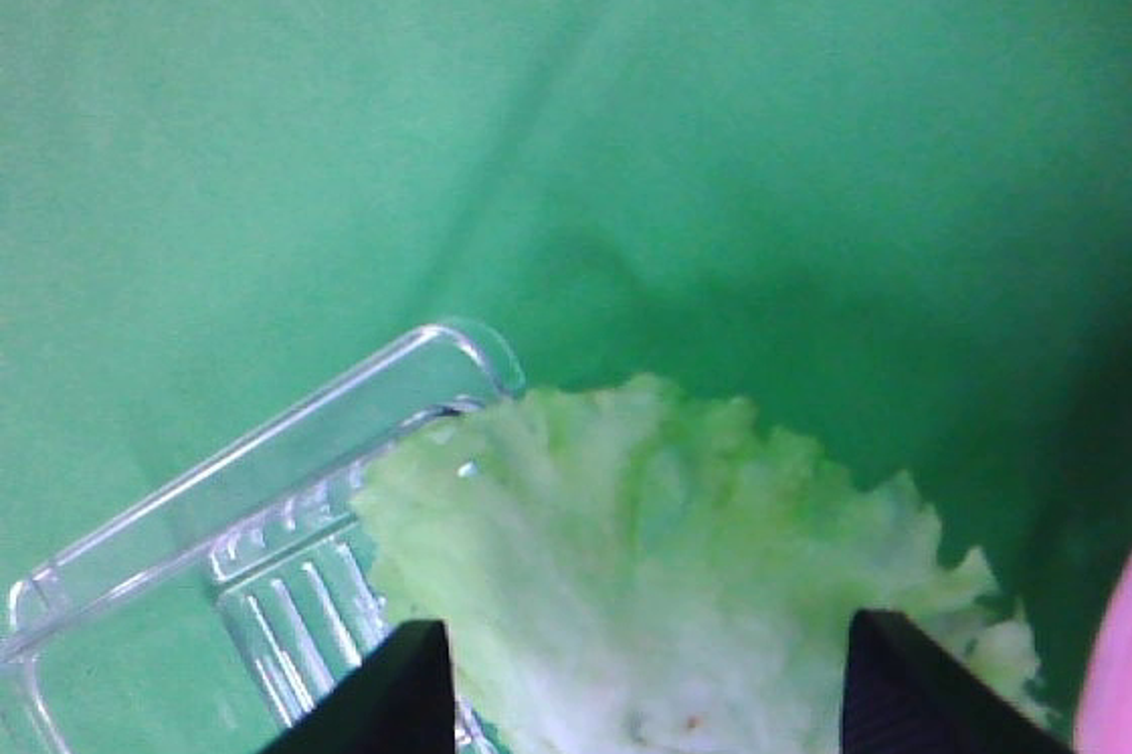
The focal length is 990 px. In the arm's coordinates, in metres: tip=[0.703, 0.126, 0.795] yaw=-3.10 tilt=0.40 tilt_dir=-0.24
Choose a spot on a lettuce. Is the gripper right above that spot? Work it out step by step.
Lettuce: pixel (688, 653)
Spot straight below the gripper: (670, 652)
Gap right in the picture ≈ 0.002 m
Gap up in the picture ≈ 0.000 m
Picture right, in the arm's axes = (cos(yaw), sin(yaw)) = (cos(-3.10), sin(-3.10)) = (-0.999, -0.042)
Picture up, in the arm's axes = (-sin(yaw), cos(yaw)) = (0.042, -0.999)
Move = gap right · picture right + gap up · picture up = 0.002 · (-0.999, -0.042) + 0.000 · (0.042, -0.999) = (-0.002, 0.000) m
New position = tip + move = (0.703, 0.126) + (-0.002, 0.000) = (0.701, 0.126) m
Distance to move = √((-0.002)² + 0.000²) = 0.002 m
Lined up (within 0.02 m)? 0.002 < 0.02, so yes
